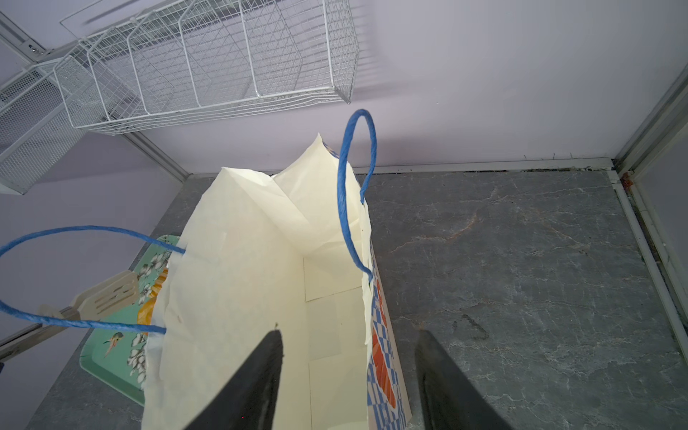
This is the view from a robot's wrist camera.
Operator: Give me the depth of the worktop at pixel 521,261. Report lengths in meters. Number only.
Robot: 0.400
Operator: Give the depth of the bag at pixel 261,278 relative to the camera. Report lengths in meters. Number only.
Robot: 0.358
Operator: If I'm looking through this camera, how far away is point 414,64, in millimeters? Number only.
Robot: 413
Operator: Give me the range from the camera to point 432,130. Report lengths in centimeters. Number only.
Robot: 50.7
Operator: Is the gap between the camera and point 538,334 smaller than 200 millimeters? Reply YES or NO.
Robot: NO
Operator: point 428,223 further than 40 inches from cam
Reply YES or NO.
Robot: NO
